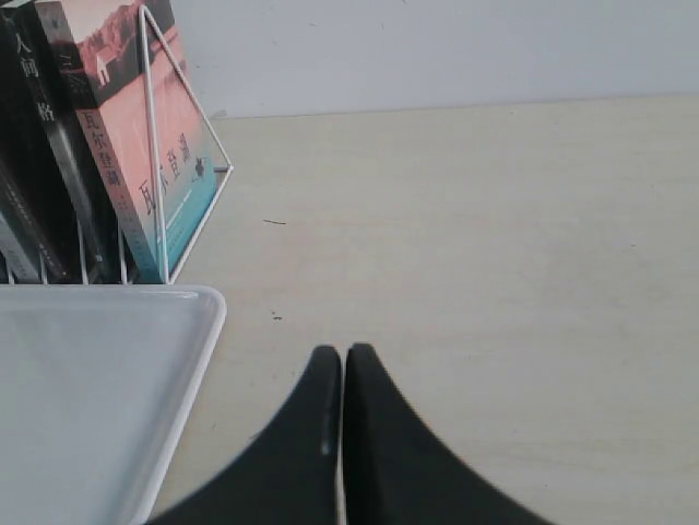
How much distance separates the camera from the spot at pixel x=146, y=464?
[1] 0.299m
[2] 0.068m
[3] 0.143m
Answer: [1] 0.299m
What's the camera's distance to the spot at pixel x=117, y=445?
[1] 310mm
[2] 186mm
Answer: [1] 310mm
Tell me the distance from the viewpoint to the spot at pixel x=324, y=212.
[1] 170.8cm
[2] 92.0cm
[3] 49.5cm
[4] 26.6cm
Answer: [3] 49.5cm
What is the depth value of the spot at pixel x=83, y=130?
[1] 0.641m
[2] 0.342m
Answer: [2] 0.342m
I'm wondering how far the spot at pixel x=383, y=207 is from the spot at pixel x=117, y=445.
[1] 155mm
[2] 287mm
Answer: [2] 287mm
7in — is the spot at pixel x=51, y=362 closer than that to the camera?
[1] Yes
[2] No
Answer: [2] No
